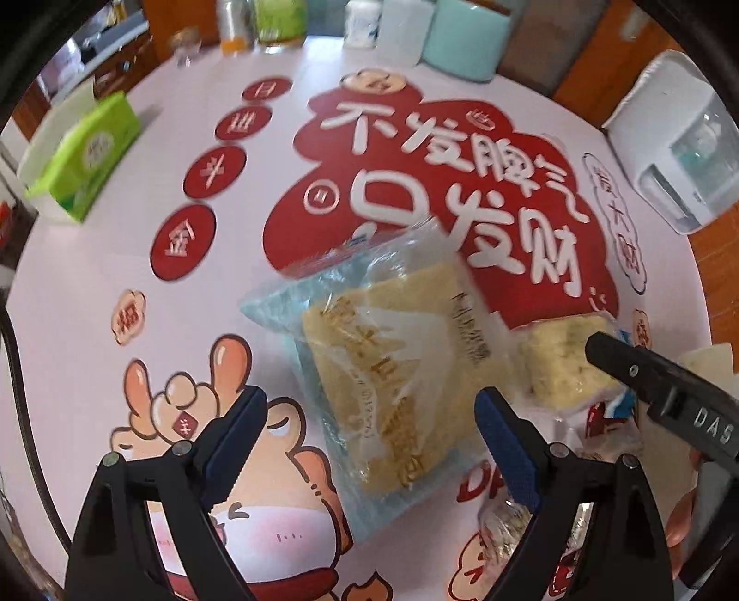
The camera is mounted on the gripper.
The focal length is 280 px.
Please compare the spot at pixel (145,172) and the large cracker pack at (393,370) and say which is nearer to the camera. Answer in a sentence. Between the spot at pixel (145,172) and the large cracker pack at (393,370), the one more in the foreground is the large cracker pack at (393,370).
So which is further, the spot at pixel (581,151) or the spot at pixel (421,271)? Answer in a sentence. Between the spot at pixel (581,151) and the spot at pixel (421,271), the more distant from the lens is the spot at pixel (581,151).
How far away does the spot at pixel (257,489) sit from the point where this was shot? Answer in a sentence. The range from the camera to the spot at pixel (257,489) is 12.8 centimeters.
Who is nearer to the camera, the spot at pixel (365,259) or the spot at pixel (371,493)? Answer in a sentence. Measured from the camera, the closer of the spot at pixel (365,259) and the spot at pixel (371,493) is the spot at pixel (371,493).
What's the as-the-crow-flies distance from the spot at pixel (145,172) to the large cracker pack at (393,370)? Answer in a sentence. The large cracker pack at (393,370) lies at a distance from the spot at pixel (145,172) of about 26.9 centimeters.
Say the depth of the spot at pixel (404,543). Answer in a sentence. Relative to the camera, the spot at pixel (404,543) sits at a depth of 12.7 centimeters.
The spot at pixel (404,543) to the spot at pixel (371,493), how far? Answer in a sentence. The straight-line distance between the spot at pixel (404,543) and the spot at pixel (371,493) is 5.5 centimeters.
